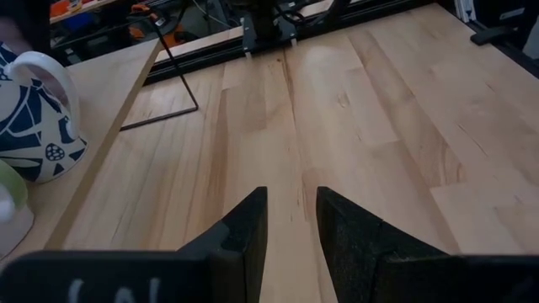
Which side of the gripper, from the camera's view, would an incorrect description put the mug at (44, 146) on, right or left?
right
If the arm reached for the image centre instead of the handle at (30, 58), which way would it need to shift to reach the handle at (30, 58), left or right?
left
